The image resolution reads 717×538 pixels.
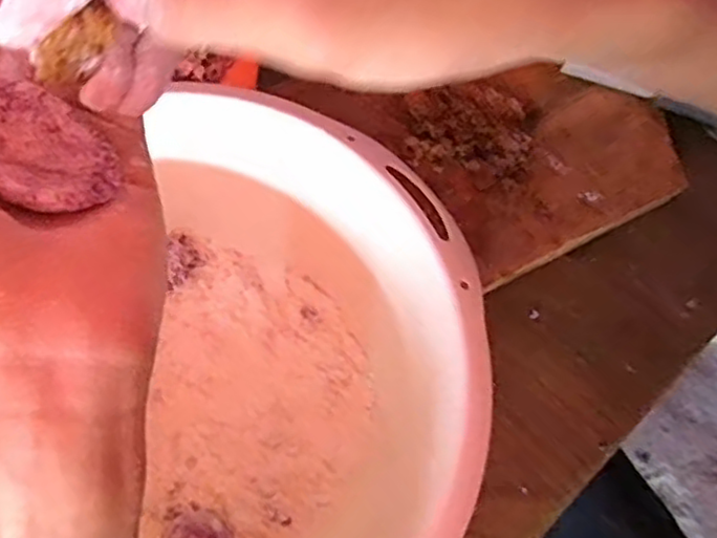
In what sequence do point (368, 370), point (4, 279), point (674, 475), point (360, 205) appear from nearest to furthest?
1. point (4, 279)
2. point (360, 205)
3. point (368, 370)
4. point (674, 475)

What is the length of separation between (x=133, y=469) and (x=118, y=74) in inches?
3.88

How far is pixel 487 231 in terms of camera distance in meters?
0.39

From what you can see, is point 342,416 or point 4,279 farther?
point 342,416

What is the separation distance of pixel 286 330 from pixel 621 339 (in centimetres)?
16.9

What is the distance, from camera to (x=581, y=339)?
39.0 cm

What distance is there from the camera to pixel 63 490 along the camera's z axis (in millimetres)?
146

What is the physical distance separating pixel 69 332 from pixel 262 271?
0.23 metres

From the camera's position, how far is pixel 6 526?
14.3cm

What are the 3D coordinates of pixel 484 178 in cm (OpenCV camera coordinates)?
(6.6, -5.2, 40.3)

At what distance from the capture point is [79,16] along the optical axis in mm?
157

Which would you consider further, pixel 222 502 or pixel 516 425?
pixel 516 425

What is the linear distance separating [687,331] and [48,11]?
358 mm

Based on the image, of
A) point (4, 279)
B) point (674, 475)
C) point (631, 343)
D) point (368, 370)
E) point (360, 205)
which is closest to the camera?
point (4, 279)

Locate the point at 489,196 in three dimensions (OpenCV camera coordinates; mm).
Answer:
(67, -42, 400)

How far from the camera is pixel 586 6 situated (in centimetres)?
16.3

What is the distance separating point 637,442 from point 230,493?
3.084ft

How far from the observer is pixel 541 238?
0.39m

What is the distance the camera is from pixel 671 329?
1.320 ft

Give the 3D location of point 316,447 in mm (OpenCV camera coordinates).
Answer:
(-23, 83, 345)

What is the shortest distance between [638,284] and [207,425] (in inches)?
9.28

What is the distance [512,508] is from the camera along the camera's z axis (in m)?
0.36

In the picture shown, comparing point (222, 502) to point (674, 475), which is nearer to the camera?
point (222, 502)
